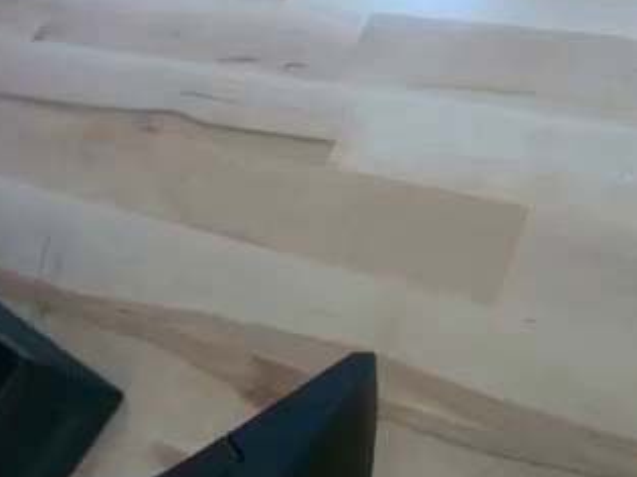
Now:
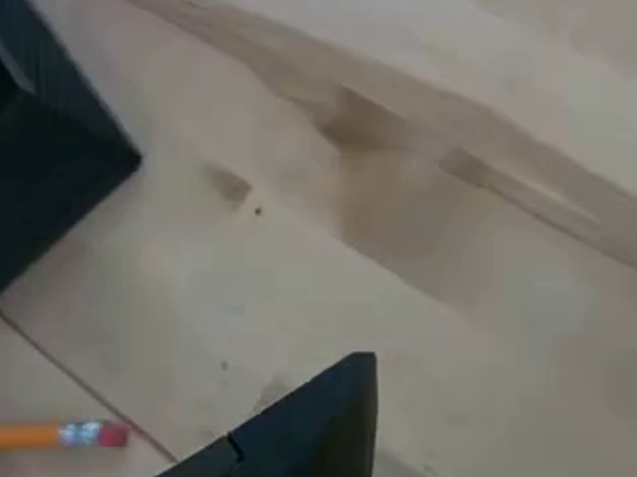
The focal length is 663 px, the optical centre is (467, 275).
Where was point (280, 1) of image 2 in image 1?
[198, 296]
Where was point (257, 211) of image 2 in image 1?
hidden
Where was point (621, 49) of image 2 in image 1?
[469, 284]
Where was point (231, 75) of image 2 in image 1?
[164, 364]
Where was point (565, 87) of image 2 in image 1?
[431, 323]
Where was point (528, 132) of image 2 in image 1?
[409, 364]
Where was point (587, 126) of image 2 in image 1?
[454, 350]
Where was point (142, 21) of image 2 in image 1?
[87, 333]
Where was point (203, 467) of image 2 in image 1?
on the gripper
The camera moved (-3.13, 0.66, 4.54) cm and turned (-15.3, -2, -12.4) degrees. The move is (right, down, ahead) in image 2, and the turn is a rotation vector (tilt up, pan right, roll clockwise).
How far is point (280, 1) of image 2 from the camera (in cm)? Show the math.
In image 1: (198, 296)
Lens distortion: small
With the camera's turn undone = (198, 296) rotated by (15.3, 2, 12.4) degrees = (236, 60)
Shift in y = 60 - 1 = 59 px
Pixels from centre = 60 - 275 = -215 px
Depth = (focal length * move down - pixels from centre * move ahead) / shift = (663 * 0.66 - (-215) * 4.54) / 59 = (437.58 - (-976.1)) / 59 = 1413.68 / 59 = 24.0 cm
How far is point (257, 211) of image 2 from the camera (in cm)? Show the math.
In image 1: hidden, so can't triangulate
Depth ~ 21.8 cm
